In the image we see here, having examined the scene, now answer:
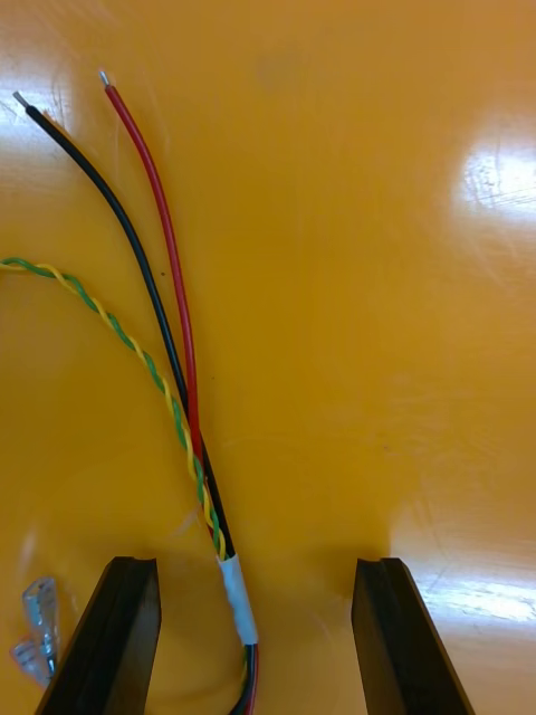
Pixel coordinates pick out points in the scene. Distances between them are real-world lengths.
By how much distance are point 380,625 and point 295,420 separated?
42 millimetres

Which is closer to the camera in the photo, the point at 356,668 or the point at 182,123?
the point at 182,123

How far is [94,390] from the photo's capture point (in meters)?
0.097

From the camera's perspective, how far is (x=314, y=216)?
0.291 ft

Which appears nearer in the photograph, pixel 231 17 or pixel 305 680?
pixel 231 17

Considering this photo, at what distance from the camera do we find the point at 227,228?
89 mm

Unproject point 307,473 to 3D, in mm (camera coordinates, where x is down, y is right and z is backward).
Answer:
(26, 11, -101)

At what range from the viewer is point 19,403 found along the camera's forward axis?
9.8 cm

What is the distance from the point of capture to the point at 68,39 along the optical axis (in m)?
0.082

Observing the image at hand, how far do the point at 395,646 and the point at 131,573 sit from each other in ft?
0.178

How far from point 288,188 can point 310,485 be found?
65 mm

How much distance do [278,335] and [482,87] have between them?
0.062m

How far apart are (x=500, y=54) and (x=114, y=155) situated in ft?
0.250

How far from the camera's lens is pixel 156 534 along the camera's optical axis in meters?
0.104

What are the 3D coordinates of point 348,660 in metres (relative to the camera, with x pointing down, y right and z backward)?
(0.078, 0.023, -0.112)

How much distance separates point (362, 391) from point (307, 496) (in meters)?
0.028

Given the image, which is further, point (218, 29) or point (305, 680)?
point (305, 680)

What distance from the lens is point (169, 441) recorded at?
0.099 metres

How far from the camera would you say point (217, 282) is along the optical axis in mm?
92

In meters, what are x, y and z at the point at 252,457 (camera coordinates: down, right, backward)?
(0.023, -0.001, -0.100)

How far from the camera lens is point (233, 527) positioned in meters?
0.104
